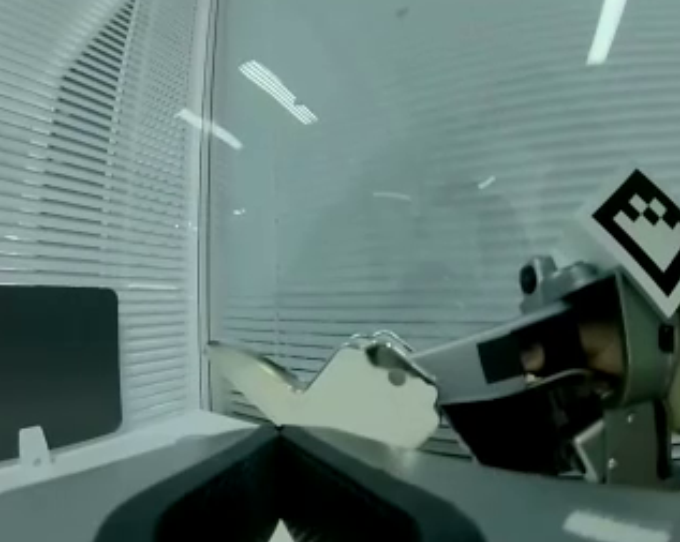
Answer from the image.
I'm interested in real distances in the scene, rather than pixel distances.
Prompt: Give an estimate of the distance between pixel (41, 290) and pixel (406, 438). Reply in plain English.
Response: ~18.7 inches

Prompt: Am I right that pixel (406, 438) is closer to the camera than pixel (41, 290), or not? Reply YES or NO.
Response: YES

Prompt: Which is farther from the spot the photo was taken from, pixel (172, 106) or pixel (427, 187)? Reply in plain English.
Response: Pixel (172, 106), by depth.

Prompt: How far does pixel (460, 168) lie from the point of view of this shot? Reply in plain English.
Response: Maybe 19.8 inches.

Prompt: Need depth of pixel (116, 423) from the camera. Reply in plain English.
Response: About 16.3 inches.

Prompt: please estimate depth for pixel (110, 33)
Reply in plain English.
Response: The camera is 18.3 inches from pixel (110, 33).

